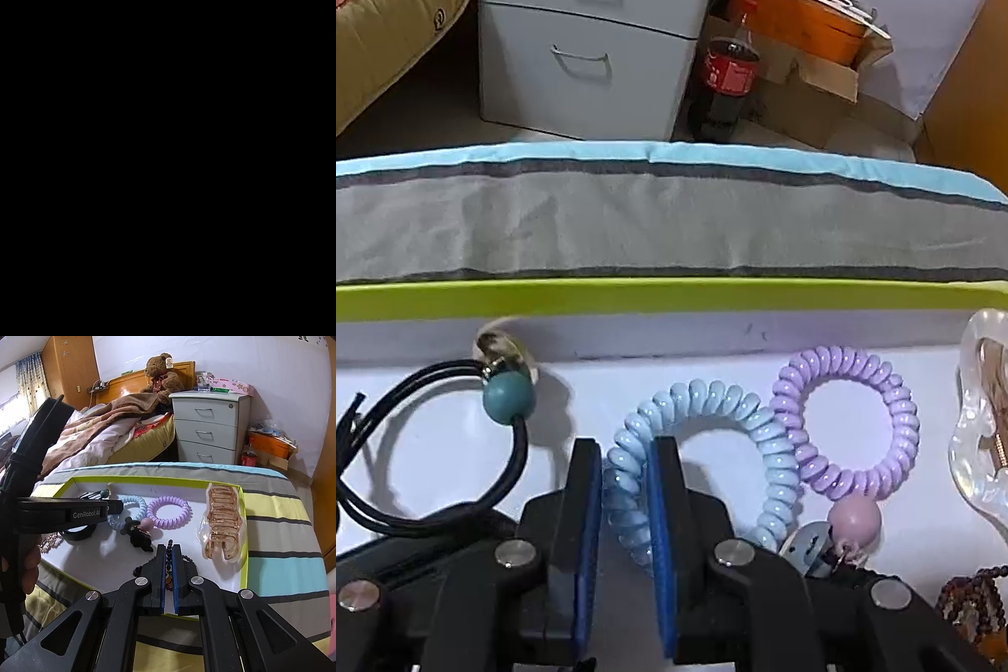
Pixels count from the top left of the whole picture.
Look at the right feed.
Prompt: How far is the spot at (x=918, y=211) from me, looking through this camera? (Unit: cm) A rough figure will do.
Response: Looks like 23 cm.

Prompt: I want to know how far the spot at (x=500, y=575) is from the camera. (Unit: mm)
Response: It's 70 mm away.

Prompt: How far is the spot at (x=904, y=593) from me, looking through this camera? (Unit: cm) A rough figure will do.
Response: The spot at (x=904, y=593) sits about 7 cm away.

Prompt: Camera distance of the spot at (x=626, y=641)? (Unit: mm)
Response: The spot at (x=626, y=641) sits about 108 mm away.

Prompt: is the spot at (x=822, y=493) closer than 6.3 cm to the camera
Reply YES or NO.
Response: NO

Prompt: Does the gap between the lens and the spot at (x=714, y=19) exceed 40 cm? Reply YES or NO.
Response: YES

